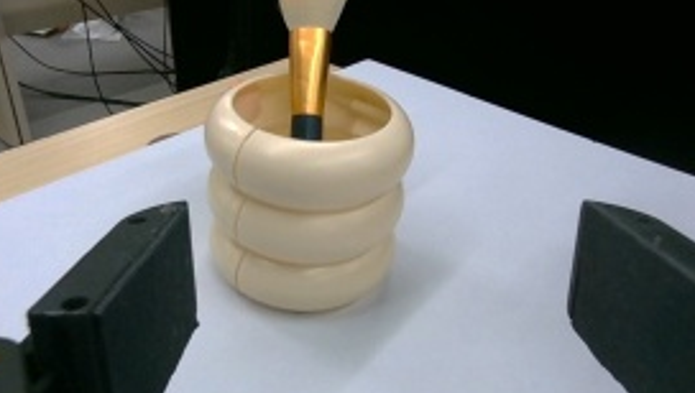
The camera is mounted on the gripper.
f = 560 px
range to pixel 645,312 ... 83 mm
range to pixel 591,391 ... 271 mm
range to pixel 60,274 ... 299 mm
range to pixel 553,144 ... 494 mm
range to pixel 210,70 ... 1661 mm
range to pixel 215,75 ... 1669 mm
